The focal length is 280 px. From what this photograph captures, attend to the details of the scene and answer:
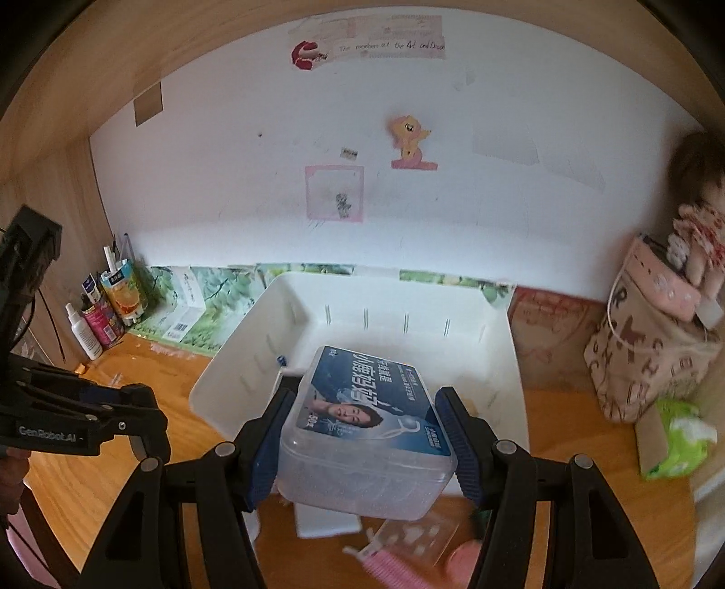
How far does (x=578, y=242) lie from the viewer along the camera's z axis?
0.890ft

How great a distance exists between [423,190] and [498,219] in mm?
94

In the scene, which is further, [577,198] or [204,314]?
[204,314]

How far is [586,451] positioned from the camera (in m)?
0.24

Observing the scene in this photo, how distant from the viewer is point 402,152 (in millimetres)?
264

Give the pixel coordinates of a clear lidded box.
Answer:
(367,435)

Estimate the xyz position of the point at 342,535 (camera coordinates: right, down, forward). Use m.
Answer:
(-0.024, 0.204, 0.207)

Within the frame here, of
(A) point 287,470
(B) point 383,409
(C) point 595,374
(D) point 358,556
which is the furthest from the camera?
(C) point 595,374

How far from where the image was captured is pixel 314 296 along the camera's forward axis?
16.24 inches

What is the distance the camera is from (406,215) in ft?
1.02

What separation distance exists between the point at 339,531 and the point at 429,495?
0.554 feet

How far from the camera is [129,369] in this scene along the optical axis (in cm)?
36.6

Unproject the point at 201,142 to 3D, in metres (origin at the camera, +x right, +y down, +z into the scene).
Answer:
(-0.234, -0.251, 0.282)

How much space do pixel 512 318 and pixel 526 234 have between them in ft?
0.42

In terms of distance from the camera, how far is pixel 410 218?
31.3 cm

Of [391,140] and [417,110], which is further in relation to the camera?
[391,140]

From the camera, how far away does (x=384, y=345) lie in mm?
400

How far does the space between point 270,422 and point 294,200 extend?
311mm
